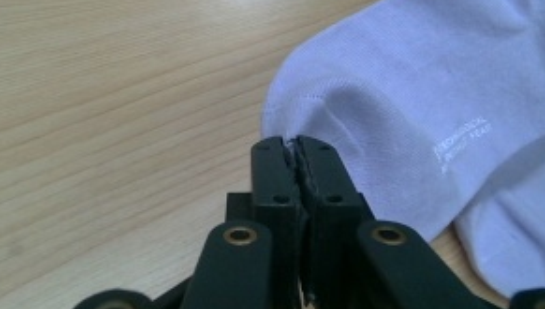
- depth reading for the spot at (201,60): 22.7 centimetres.
- the spot at (508,29) camera range: 16.3 centimetres.
- farther target (the spot at (530,216), the spot at (132,278)): The spot at (530,216).
- dist the spot at (62,199) to the spot at (530,216): 21.9 centimetres.
- camera-nearest of the spot at (62,199) and the spot at (165,30): The spot at (62,199).
